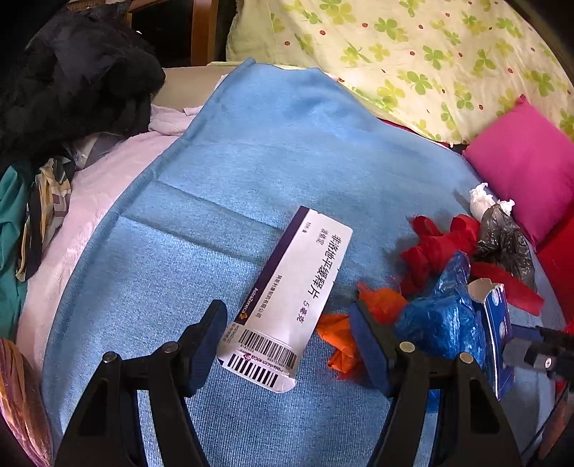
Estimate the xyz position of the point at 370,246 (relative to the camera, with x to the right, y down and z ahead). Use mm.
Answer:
(73, 0, 184)

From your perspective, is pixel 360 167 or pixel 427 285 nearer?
pixel 427 285

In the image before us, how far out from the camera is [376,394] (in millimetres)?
109

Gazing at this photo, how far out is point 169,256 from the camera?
0.492 feet

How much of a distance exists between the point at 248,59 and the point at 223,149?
1.021 feet

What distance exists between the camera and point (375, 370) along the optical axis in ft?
0.238

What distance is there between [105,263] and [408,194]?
332mm

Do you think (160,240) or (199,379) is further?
(160,240)

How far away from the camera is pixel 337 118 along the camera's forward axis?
34.7 centimetres

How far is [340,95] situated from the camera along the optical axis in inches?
14.45

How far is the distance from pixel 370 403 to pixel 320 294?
0.081 metres

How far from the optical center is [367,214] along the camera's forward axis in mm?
208

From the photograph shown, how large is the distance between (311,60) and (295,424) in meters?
0.788

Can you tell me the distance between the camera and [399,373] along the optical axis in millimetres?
62

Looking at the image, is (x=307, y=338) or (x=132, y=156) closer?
(x=307, y=338)

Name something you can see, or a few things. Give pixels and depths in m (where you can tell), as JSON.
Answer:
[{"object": "pink pillow", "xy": [520, 169]}, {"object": "orange scrap", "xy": [341, 341], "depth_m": 0.116}, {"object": "blue blanket", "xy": [273, 144], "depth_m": 0.271}, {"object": "red bag", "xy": [438, 244], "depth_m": 0.160}, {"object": "floral quilt", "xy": [413, 47]}, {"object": "white tissue wad", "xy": [481, 201]}]

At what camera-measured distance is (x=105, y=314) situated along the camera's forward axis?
11.4cm

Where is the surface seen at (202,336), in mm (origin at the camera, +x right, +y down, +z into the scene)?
(-35, 37, 81)
